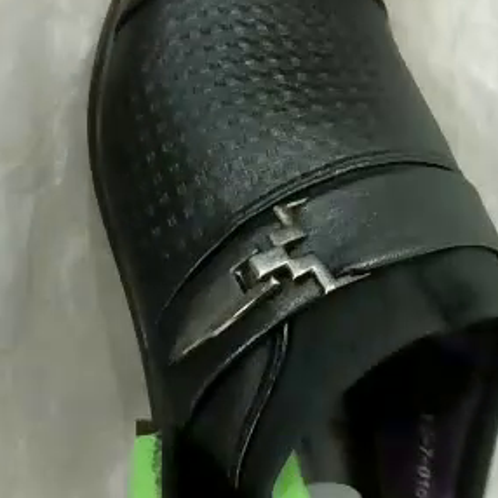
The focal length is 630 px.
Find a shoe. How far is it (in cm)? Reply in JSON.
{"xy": [314, 262], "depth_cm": 10.6}
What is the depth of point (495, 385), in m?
0.12
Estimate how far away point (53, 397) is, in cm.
16.1
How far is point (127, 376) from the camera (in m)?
0.17
